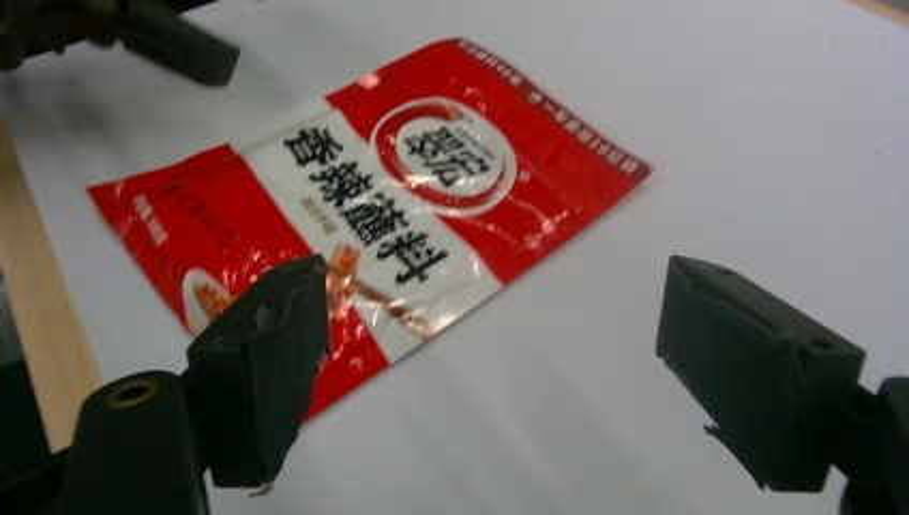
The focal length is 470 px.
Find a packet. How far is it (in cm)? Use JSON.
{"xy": [434, 177], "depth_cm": 23.3}
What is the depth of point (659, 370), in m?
0.190
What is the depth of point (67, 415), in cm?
17.8
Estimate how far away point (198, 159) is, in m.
0.238
